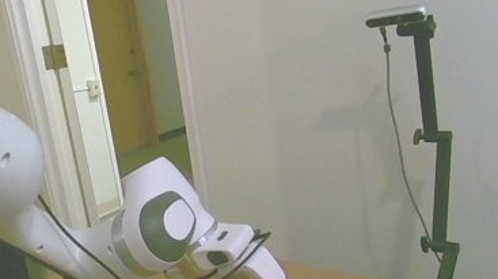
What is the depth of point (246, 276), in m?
0.758
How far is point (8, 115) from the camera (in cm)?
53.2
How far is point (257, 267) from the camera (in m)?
0.732
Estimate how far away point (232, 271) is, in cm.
76.2
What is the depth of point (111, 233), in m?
0.683
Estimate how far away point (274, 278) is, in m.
0.743
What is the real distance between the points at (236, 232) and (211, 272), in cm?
7.4
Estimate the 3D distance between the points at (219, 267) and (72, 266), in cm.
20.1
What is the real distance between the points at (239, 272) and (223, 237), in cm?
5.6
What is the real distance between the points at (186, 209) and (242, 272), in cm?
12.9
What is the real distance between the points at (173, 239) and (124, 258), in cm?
6.7
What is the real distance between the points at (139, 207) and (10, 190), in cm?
18.6
